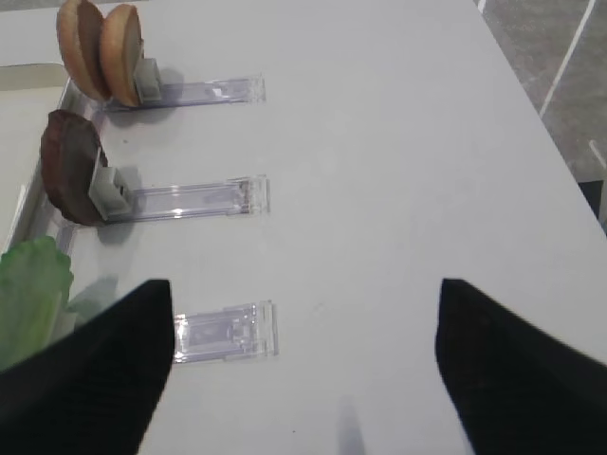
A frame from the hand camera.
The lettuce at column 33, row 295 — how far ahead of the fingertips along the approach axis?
5.5 inches
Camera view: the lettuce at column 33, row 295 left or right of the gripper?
Left
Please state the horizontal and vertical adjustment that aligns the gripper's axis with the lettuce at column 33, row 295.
Left by 6.4 inches; down by 3.2 inches
